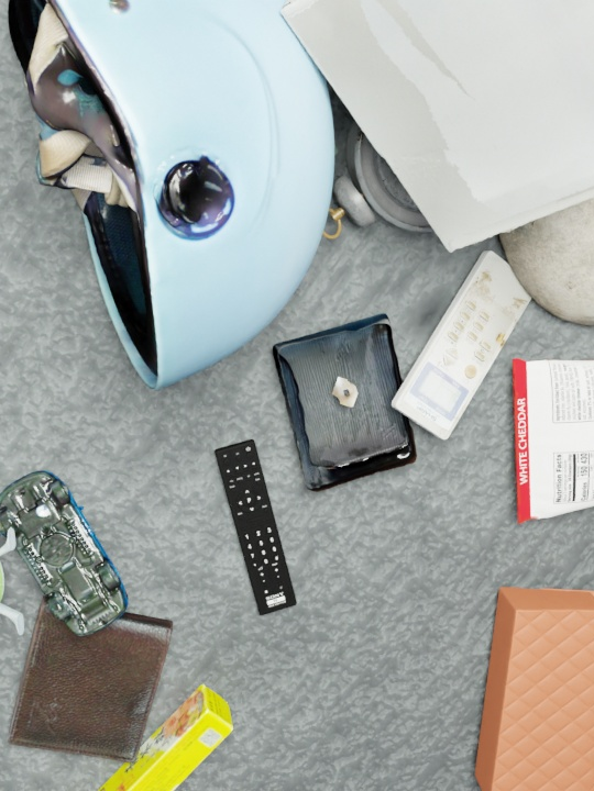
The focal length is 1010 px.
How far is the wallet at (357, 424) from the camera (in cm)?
73.9
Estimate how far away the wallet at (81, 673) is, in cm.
75.3
